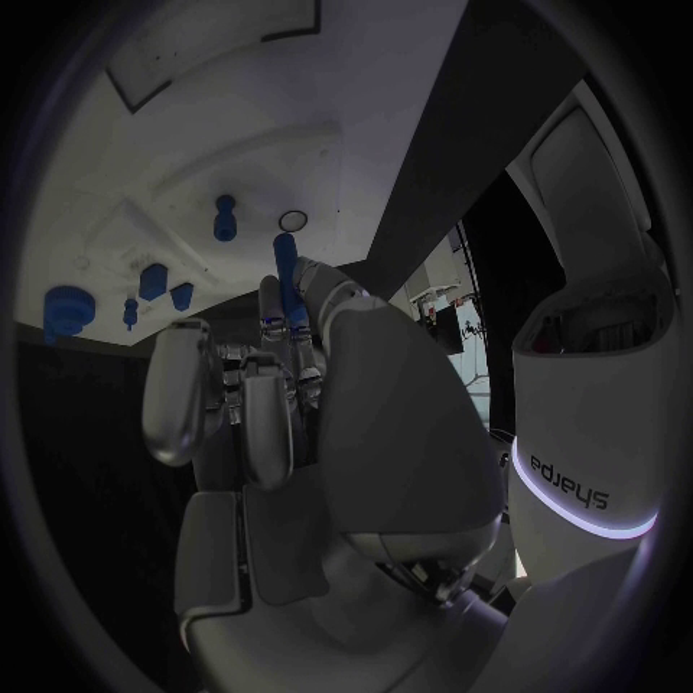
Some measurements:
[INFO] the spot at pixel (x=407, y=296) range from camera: 165.6 centimetres
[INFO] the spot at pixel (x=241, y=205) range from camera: 10.2 centimetres
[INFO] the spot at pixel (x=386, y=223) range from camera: 18.4 centimetres
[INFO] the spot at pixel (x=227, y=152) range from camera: 6.8 centimetres
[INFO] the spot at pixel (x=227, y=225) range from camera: 8.9 centimetres
